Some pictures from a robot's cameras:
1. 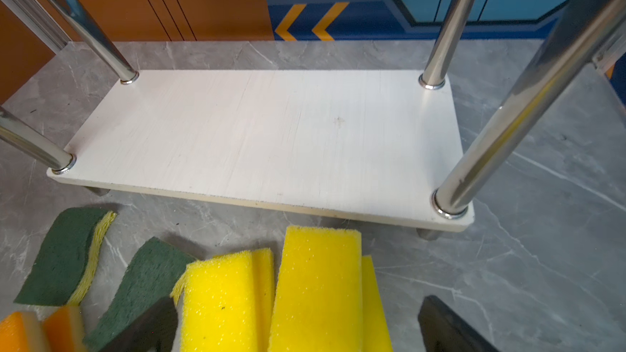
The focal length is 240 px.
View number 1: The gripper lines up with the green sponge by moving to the left.
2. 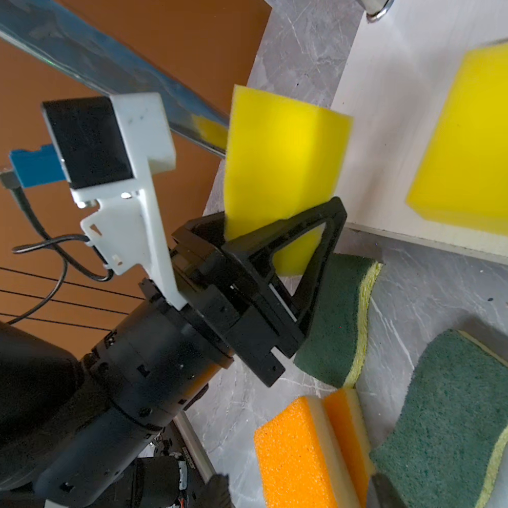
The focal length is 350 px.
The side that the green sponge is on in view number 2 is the right.
